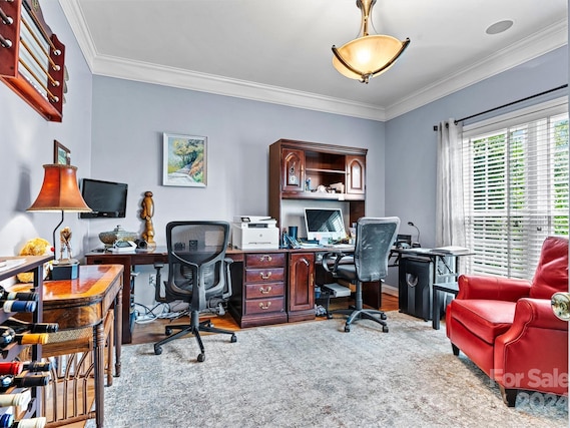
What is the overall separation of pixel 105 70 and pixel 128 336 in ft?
8.62

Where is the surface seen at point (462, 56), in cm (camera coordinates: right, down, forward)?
(179, -159, 315)

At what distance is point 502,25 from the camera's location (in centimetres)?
265

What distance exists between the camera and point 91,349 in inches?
57.0

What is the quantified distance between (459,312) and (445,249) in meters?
1.09

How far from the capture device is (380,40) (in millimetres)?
2034

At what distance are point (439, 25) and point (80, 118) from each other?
3.22 metres

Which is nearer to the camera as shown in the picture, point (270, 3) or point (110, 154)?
point (270, 3)

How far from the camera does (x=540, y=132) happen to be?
2.81 m

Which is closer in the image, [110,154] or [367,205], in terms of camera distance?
[110,154]

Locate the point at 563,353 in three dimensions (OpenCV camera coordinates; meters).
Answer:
(1.47, 0.74, 1.68)

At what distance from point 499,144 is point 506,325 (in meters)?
2.04

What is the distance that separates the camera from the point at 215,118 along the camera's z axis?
354cm

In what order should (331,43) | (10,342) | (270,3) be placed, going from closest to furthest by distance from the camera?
(10,342) < (270,3) < (331,43)

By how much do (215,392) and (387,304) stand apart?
8.55 feet

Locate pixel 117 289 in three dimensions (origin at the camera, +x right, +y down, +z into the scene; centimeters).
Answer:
(-103, 46, 182)

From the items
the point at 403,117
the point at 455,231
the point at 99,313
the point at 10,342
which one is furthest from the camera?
the point at 403,117

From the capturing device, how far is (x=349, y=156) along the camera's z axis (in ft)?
12.4

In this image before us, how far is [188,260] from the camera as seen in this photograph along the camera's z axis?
2372 mm

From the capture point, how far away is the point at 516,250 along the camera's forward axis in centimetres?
295

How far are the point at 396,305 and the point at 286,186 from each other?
199cm

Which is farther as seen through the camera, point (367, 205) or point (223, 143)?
point (367, 205)

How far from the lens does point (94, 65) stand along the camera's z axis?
3005 millimetres
